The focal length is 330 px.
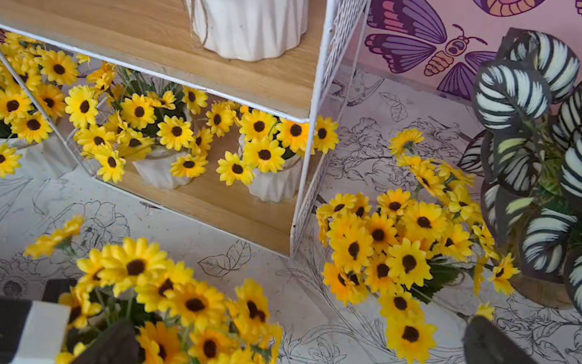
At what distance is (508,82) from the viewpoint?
0.844 feet

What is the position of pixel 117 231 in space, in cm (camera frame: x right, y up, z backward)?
(-22.5, -5.8, -44.8)

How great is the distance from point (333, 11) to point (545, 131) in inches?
8.09

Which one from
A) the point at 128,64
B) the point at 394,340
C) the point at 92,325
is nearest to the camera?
the point at 92,325

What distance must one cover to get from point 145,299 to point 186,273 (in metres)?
0.033

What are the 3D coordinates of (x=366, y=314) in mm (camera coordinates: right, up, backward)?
(89, -143, -406)

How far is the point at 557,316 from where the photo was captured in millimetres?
408

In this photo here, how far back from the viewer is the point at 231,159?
322mm

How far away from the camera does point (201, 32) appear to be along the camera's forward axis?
231 mm

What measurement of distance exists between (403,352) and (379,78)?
1.455 feet

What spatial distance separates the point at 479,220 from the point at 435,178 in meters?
0.051

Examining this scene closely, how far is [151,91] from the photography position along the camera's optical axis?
1.316 ft

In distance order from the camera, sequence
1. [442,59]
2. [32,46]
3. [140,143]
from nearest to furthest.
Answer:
[140,143]
[32,46]
[442,59]

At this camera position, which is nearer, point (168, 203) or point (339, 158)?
point (168, 203)

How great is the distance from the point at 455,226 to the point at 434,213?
0.077 ft

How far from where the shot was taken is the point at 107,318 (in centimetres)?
21.5

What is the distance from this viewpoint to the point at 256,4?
19.9cm

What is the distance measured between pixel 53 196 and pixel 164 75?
33.5 centimetres

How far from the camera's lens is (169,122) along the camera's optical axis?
35.7 cm

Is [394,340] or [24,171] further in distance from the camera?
[24,171]

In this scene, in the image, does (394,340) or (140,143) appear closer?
(394,340)

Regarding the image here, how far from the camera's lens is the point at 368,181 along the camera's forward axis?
1.618 ft

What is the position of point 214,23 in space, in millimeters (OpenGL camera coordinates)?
(-50, 99, -214)
